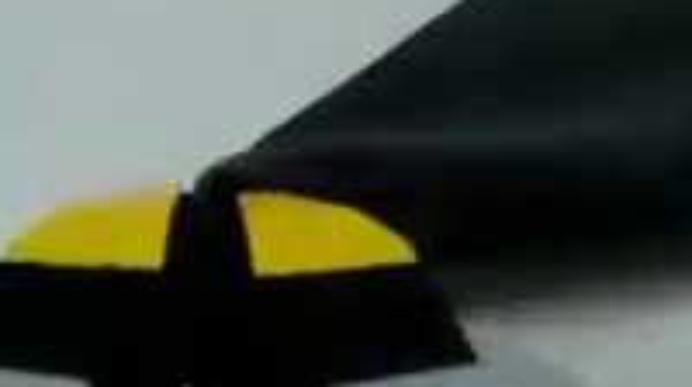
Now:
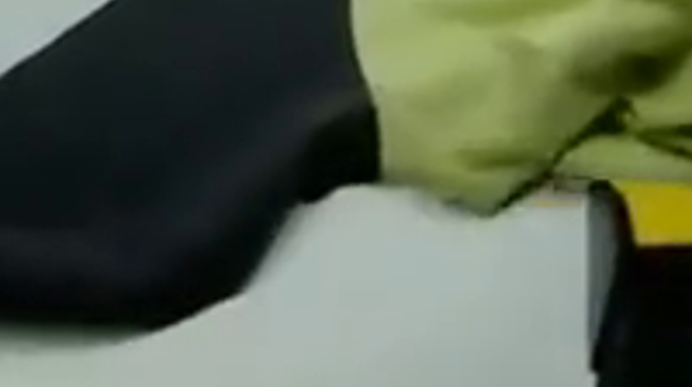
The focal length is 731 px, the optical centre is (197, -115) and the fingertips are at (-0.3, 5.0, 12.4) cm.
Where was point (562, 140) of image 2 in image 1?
out of view
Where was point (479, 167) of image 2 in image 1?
out of view
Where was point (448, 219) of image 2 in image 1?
out of view
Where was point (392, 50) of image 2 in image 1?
out of view
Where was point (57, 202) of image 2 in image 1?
out of view
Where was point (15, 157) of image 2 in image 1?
[670, 21]
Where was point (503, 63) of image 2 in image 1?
out of view
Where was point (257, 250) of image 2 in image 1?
out of view
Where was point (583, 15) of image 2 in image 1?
out of view
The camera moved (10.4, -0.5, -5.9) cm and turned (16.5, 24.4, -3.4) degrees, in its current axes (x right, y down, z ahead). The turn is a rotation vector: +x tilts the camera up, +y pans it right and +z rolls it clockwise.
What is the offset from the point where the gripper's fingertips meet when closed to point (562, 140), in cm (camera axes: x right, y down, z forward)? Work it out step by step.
Match in image 1: out of view, so can't triangulate
Depth ≈ 21.5 cm
Right of the camera ≈ 12.4 cm
Down from the camera ≈ 8.7 cm
From the fingertips = (right, down, depth) - fingertips = (12.4, 8.7, 21.5) - (-0.3, 5.0, 12.4) = (12.7, 3.7, 9.1) cm
Between the fingers? no
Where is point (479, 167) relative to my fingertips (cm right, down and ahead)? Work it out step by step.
Match in image 1: out of view, so can't triangulate
Depth ≈ 21.5 cm
Right of the camera ≈ 9.3 cm
Down from the camera ≈ 9.3 cm
From the fingertips = (right, down, depth) - fingertips = (9.3, 9.3, 21.5) - (-0.3, 5.0, 12.4) = (9.6, 4.3, 9.1) cm
Between the fingers? no
